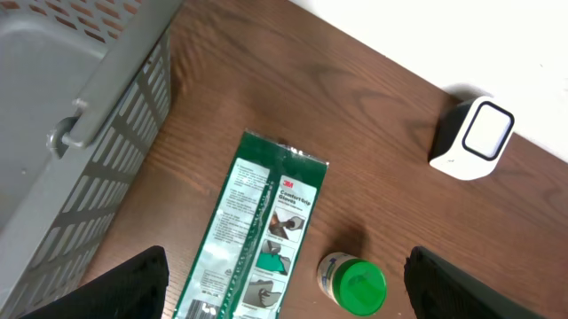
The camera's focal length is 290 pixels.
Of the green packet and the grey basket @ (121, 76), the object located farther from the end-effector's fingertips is the green packet.
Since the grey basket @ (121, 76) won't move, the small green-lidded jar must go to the left in the image to meet it.
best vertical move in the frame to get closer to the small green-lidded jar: down
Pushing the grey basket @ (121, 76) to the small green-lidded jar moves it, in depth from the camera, farther
